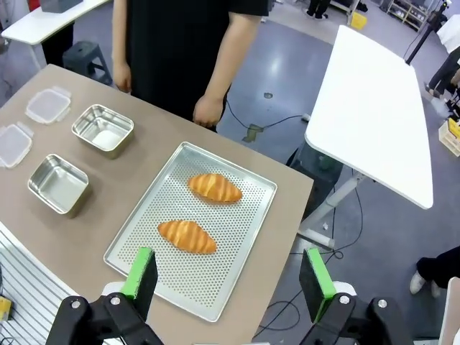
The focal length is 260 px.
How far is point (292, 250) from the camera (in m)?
1.572
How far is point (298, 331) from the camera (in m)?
1.317
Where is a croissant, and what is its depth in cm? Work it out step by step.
Position in the image: (185, 235)
Opposite edges: (168, 221), (209, 252)
Apparent size = √((209 − 168)² + (252 − 221)²) = 51 px
Actual size ≈ 12.3 cm
Depth = focal length × actual size ÷ apparent size = 260 × 12.3 ÷ 51 = 62.7 cm
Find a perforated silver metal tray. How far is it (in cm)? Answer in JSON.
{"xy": [195, 282], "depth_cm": 57.5}
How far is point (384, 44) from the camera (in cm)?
335.8
